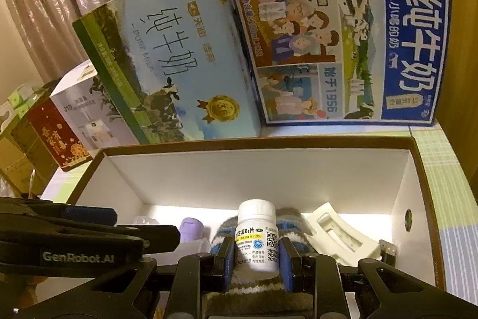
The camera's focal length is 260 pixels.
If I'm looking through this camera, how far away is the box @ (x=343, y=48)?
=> Around 29.6 centimeters.
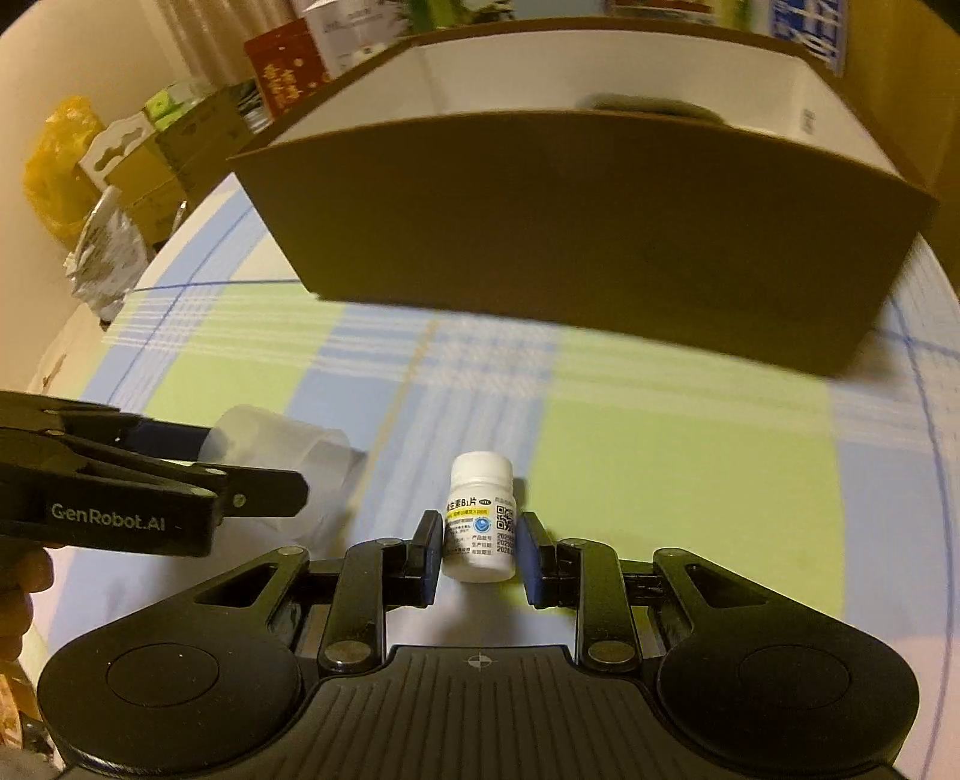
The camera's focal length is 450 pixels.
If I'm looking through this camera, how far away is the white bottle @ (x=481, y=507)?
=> Around 13.7 centimeters.
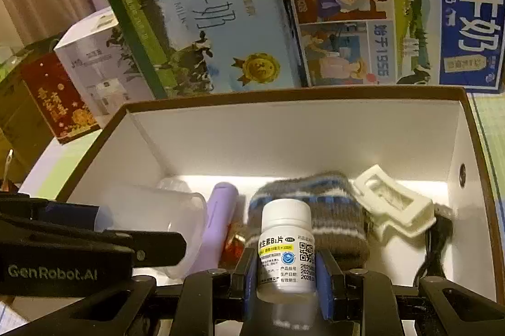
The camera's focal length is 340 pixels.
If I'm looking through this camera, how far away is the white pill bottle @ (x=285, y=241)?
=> Around 13.8 centimeters.
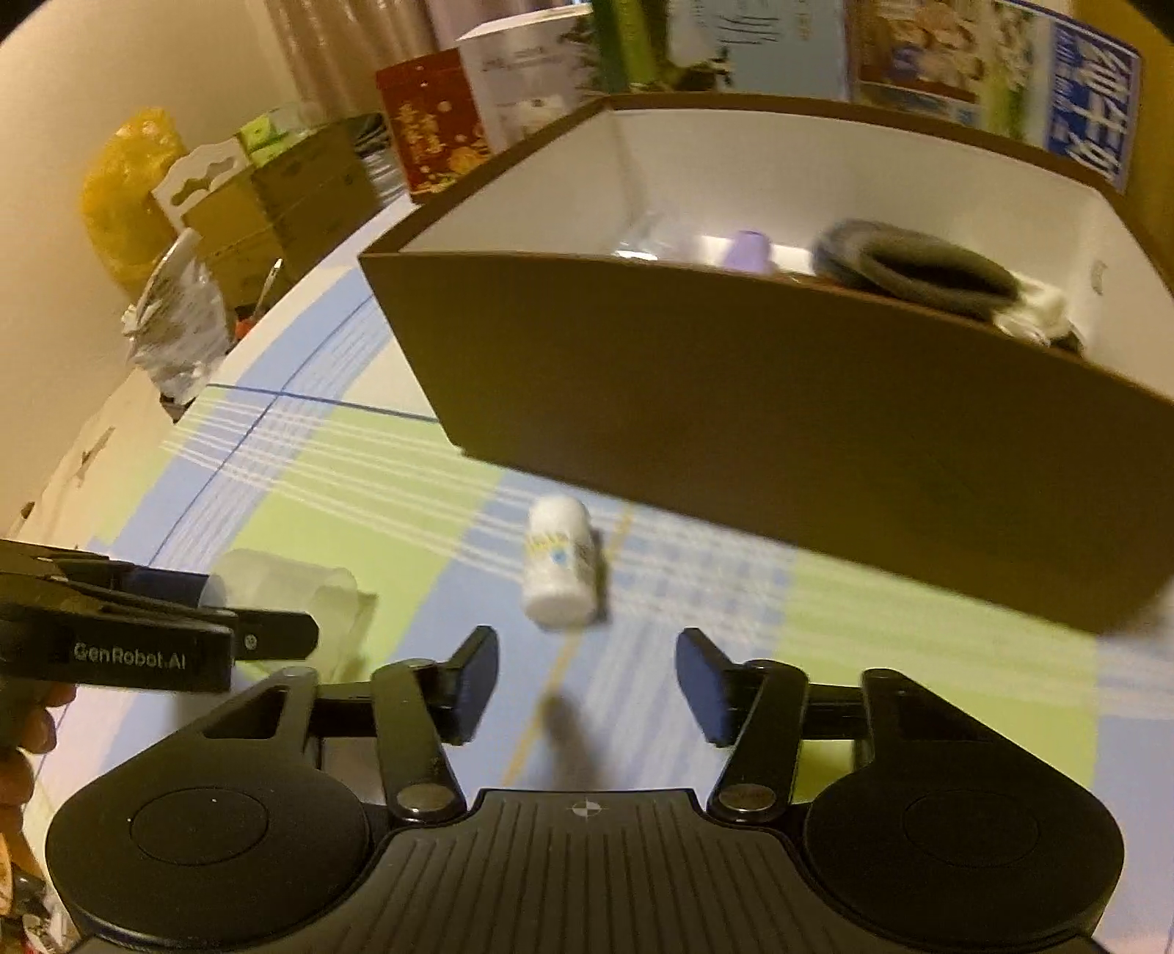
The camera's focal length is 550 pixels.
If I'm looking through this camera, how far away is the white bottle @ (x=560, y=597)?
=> Around 19.8 centimeters.
